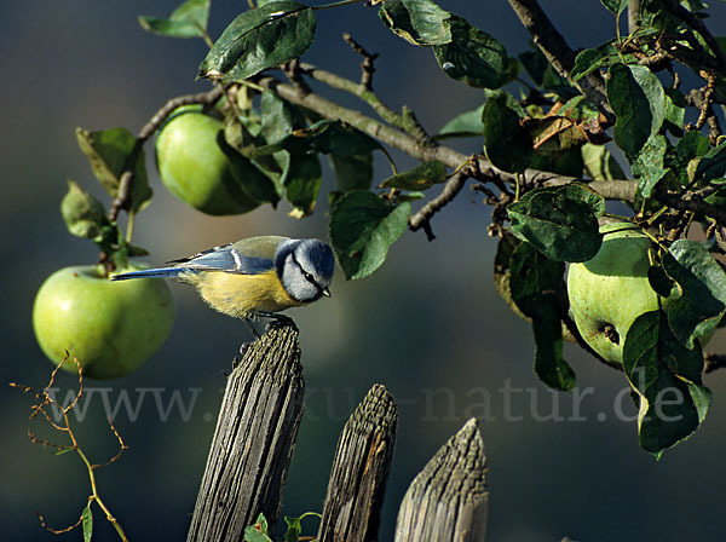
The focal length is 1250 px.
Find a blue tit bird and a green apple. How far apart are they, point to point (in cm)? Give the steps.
Blue tit bird: at (254, 275), depth ≈ 67.7 cm
Green apple: at (611, 289), depth ≈ 58.6 cm
Difference in the image plane ≈ 17.6 cm
Depth difference = 67.7 − 58.6 = 9.1 cm
Total distance = √(difference in the image plane² + depth difference²) = √(17.6² + 9.1²) = 19.8 cm
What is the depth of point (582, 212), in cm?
55.6
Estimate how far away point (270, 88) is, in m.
0.781
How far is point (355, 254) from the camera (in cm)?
63.2
